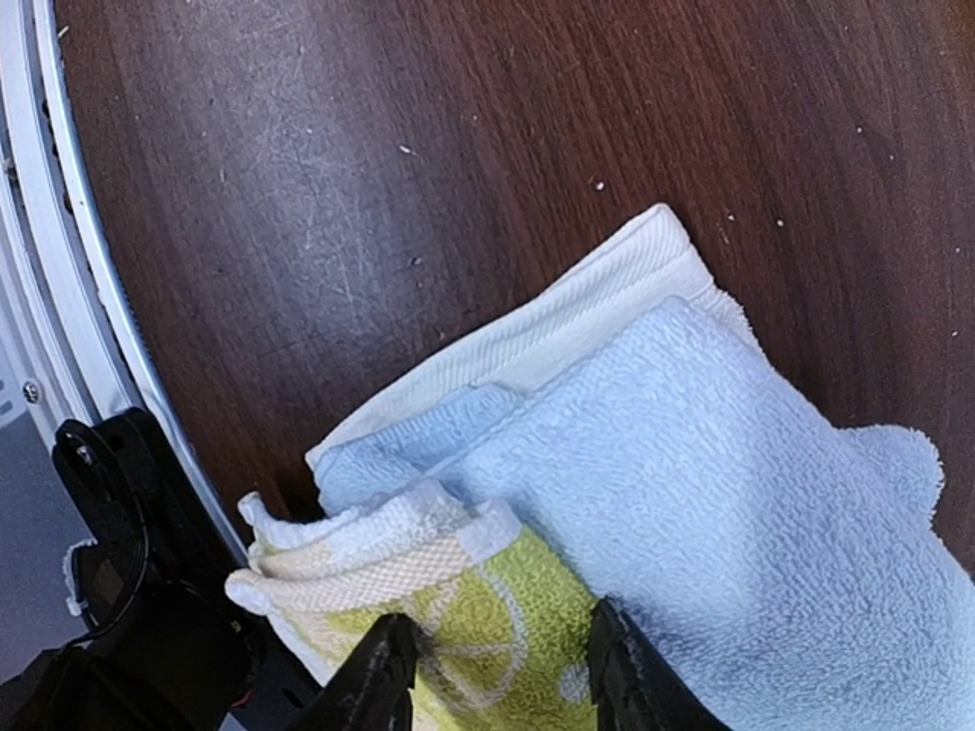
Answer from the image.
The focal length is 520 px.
distance, fingertips to the yellow towel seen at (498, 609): 0.9 cm
